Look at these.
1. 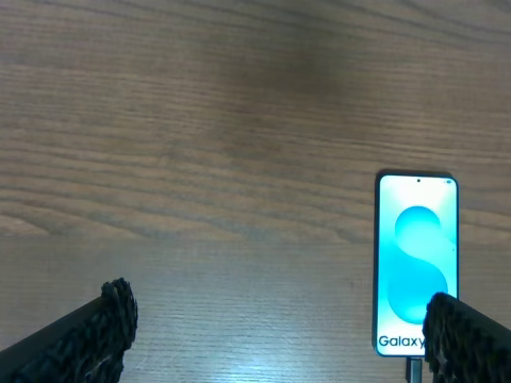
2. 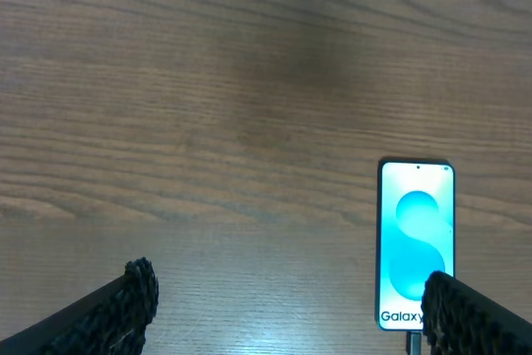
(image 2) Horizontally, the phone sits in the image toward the right.
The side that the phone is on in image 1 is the right.
